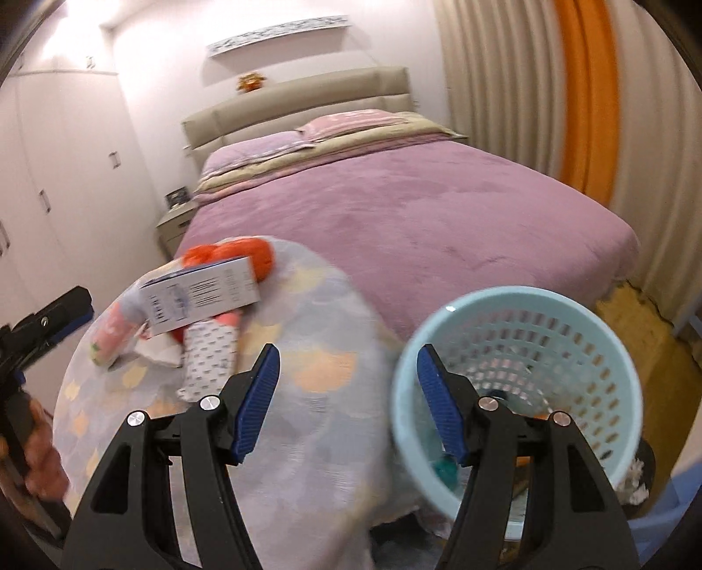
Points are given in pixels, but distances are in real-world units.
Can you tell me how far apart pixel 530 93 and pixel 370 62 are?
4.560 feet

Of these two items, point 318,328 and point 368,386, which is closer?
point 368,386

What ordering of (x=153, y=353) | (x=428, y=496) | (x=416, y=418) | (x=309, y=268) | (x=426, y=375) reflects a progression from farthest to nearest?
(x=309, y=268), (x=153, y=353), (x=416, y=418), (x=428, y=496), (x=426, y=375)

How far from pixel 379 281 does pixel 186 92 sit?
233.0 cm

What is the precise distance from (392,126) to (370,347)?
173.3 centimetres

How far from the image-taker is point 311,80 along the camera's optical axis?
1.681 metres

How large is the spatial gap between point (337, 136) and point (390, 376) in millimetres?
1644

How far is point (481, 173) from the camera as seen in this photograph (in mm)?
1044

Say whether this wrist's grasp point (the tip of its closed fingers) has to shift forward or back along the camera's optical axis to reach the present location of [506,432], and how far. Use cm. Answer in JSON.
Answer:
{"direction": "back", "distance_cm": 7.3}

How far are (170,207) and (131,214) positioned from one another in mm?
545

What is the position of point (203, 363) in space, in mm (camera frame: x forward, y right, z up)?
(236, -150, -78)

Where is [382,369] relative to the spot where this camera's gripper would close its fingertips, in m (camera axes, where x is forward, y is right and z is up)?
(0.105, 0.026, -0.039)

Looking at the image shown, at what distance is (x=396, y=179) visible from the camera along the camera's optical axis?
3.588 ft

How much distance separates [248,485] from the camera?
16.4cm

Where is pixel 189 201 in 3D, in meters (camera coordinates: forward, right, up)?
(1.975, -1.417, 0.732)

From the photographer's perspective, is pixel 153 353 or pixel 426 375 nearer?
pixel 426 375

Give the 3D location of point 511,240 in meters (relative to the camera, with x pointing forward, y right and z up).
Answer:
(0.640, 0.437, 0.124)

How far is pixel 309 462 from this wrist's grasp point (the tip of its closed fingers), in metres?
0.118

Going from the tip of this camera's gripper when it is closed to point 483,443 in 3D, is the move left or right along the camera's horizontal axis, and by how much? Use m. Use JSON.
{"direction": "right", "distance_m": 0.034}

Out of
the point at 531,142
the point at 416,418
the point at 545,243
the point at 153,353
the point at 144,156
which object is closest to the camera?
the point at 416,418

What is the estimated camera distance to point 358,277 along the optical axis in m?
0.630

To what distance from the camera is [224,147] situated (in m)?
1.497

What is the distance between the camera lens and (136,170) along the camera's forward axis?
156.8 centimetres

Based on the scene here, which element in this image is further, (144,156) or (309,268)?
(144,156)

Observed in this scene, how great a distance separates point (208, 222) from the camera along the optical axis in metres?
1.145

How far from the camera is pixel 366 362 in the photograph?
0.238 meters

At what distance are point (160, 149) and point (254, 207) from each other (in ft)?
5.192
